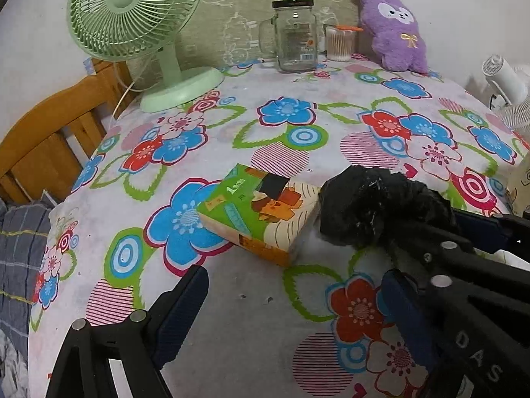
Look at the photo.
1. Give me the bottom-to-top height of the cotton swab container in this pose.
around 7.6 centimetres
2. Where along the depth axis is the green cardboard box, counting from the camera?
around 14.2 centimetres
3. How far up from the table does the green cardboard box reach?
around 2.7 centimetres
